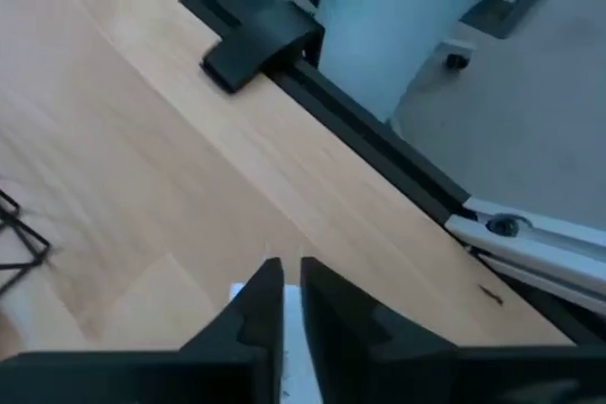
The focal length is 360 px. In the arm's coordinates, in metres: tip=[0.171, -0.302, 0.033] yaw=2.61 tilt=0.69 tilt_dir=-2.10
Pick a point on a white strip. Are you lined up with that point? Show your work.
White strip: pixel (293, 330)
Where the gripper would land if lowered vertically: (280, 285)
Gap right in the picture ~ 0.004 m
Gap up in the picture ~ -0.016 m
Picture right, in the arm's axes = (cos(yaw), sin(yaw)) = (cos(2.61), sin(2.61)) = (-0.862, 0.507)
Picture up, in the arm's axes = (-sin(yaw), cos(yaw)) = (-0.507, -0.862)
Move = gap right * picture right + gap up * picture up = 0.004 * (-0.862, 0.507) + (-0.016) * (-0.507, -0.862) = (0.005, 0.016) m
Target = tip + move = (0.171, -0.302) + (0.005, 0.016) = (0.176, -0.286) m
Distance to move = sqrt(0.005**2 + 0.016**2) = 0.017 m
Lined up (within 0.02 m)? 0.017 < 0.02, so yes
